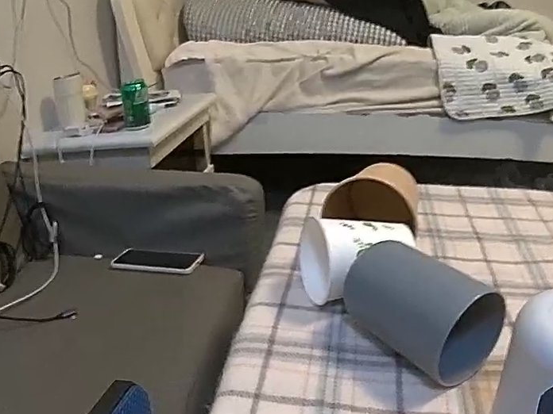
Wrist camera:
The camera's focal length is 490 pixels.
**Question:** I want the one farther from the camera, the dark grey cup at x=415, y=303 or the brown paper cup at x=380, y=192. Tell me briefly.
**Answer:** Looks like the brown paper cup.

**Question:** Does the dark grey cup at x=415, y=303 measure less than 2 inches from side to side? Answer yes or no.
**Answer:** No.

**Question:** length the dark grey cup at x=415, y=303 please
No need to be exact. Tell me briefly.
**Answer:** Approximately 5 inches.

